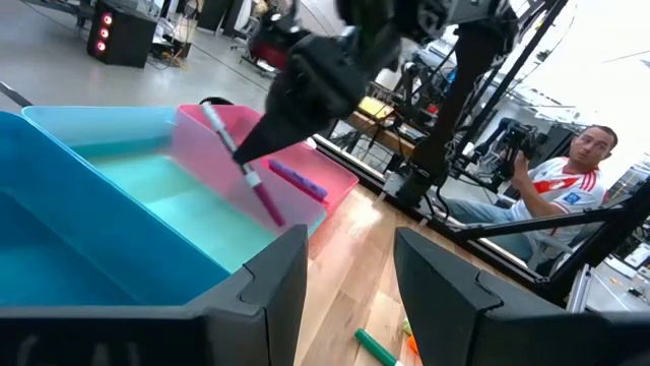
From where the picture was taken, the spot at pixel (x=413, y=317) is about 0.3 feet away.
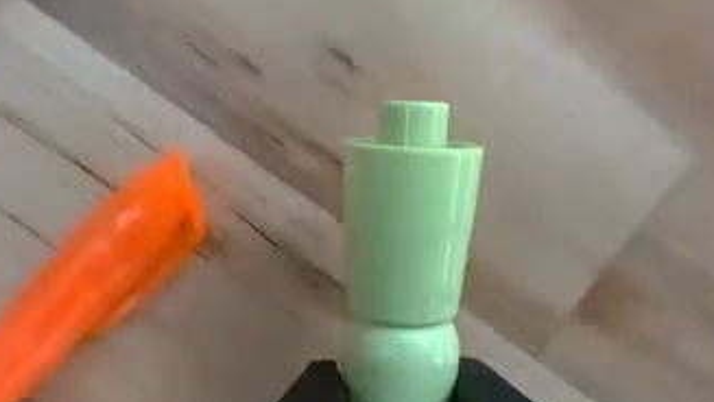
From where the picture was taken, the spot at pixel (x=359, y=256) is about 0.3 feet away.
